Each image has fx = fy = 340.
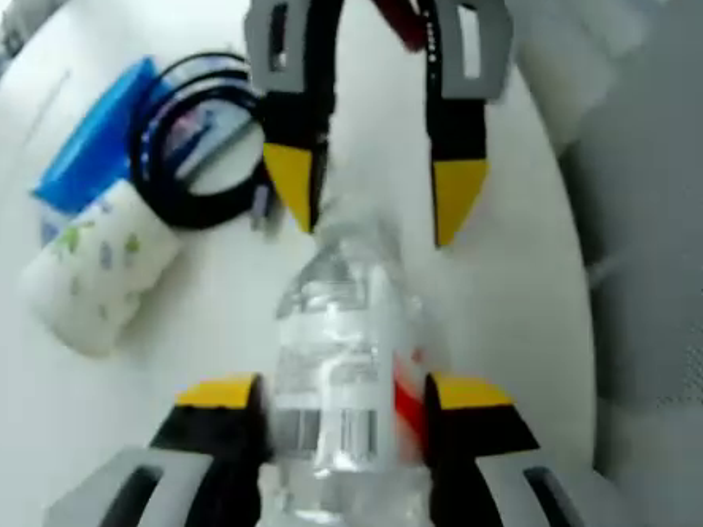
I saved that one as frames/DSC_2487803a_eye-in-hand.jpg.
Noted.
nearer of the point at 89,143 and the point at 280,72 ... The point at 280,72
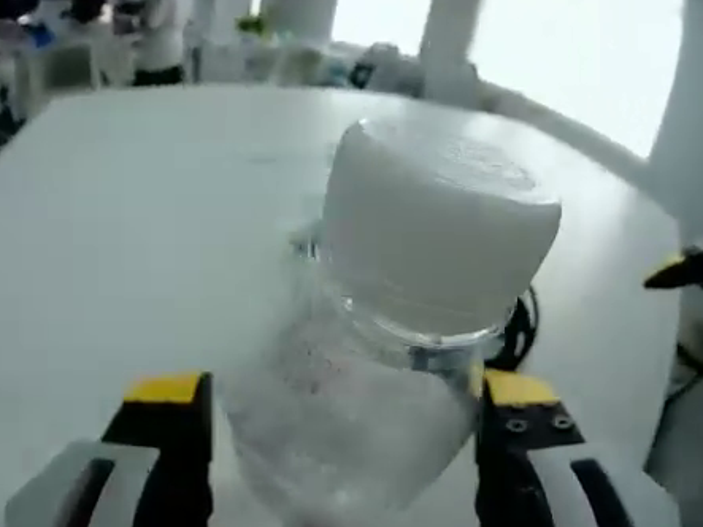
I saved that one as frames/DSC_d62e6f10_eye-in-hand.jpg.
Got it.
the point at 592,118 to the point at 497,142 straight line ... 1624 millimetres
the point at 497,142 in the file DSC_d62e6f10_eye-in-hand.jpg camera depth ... 963 millimetres
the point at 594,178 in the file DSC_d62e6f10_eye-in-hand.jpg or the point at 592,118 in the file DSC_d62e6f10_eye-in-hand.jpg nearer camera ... The point at 594,178 in the file DSC_d62e6f10_eye-in-hand.jpg
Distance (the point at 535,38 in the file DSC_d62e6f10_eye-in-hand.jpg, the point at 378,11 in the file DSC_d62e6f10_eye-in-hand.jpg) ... 2030 millimetres
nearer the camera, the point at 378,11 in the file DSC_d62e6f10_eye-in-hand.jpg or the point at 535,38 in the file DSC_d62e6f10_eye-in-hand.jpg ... The point at 535,38 in the file DSC_d62e6f10_eye-in-hand.jpg
